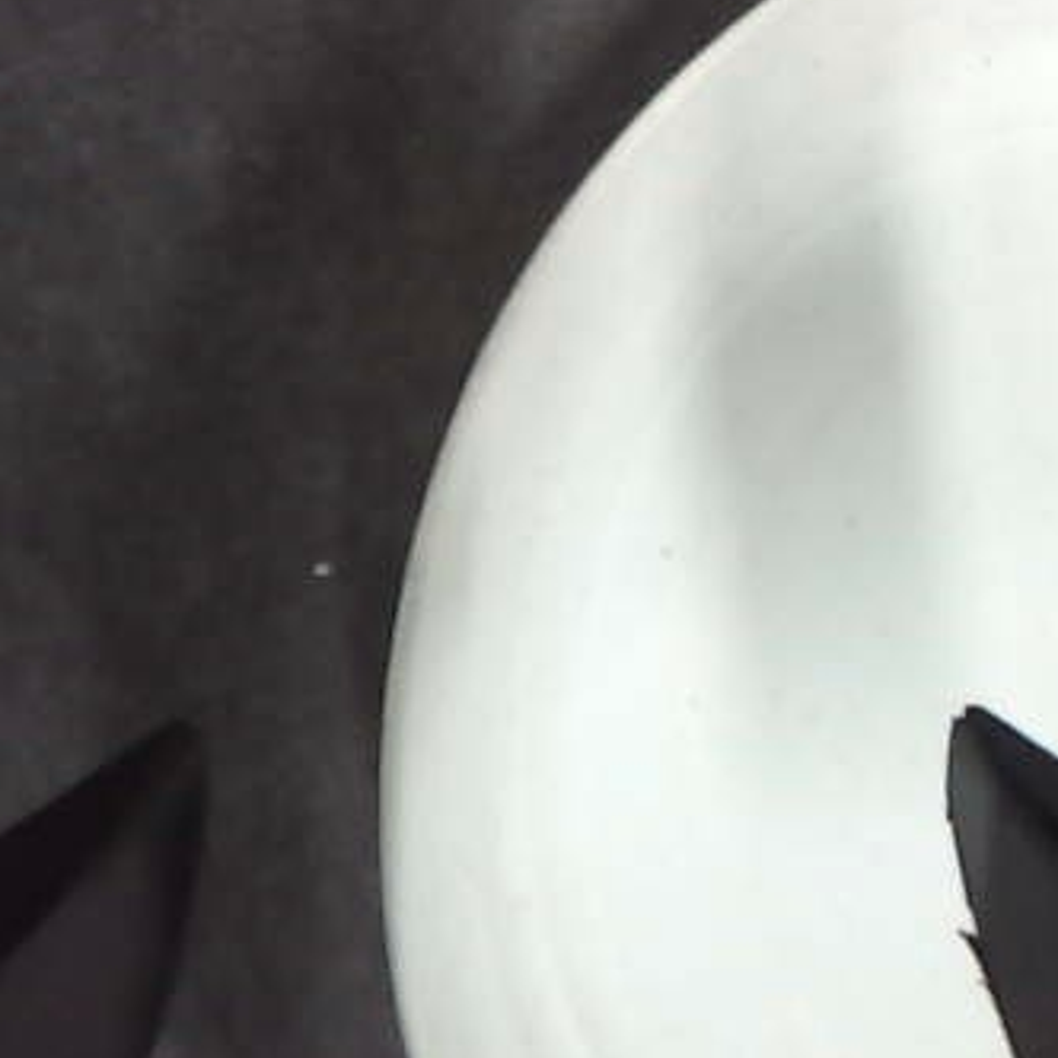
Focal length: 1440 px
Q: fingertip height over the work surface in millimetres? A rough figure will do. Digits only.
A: 51
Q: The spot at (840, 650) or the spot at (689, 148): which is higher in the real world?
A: spot at (689, 148)
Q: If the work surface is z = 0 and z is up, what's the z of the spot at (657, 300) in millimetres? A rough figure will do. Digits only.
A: 17
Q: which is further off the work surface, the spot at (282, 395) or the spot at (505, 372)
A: spot at (505, 372)
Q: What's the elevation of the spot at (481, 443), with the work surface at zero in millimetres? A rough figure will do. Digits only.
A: 25
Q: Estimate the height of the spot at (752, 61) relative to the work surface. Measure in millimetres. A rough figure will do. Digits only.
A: 25
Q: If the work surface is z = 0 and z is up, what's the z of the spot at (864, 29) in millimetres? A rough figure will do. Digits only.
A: 22
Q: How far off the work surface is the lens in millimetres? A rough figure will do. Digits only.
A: 173
